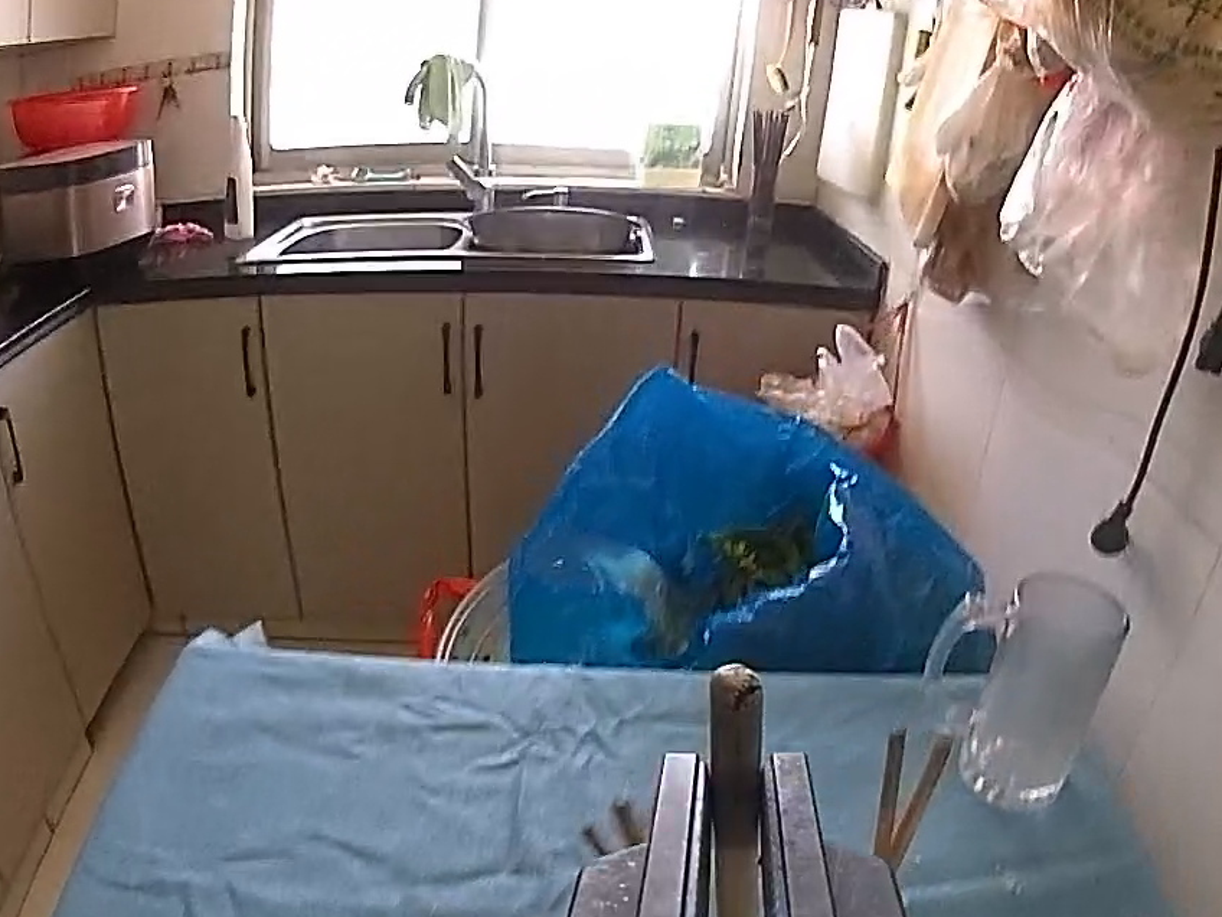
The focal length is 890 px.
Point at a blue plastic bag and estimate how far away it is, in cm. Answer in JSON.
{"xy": [618, 565], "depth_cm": 86.5}
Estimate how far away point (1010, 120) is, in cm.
84.0
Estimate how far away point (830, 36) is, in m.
1.560
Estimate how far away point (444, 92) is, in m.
1.497
